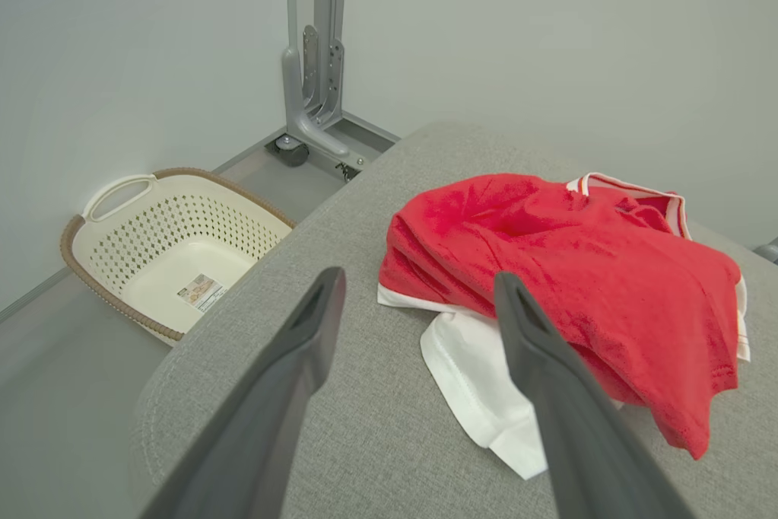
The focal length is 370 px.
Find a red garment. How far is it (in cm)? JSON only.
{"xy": [632, 286], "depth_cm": 19.7}
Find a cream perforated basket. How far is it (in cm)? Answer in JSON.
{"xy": [162, 252], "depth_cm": 66.4}
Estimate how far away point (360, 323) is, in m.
0.255
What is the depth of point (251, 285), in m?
0.267
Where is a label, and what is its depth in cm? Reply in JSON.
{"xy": [203, 291], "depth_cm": 65.8}
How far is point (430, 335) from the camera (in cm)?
24.0
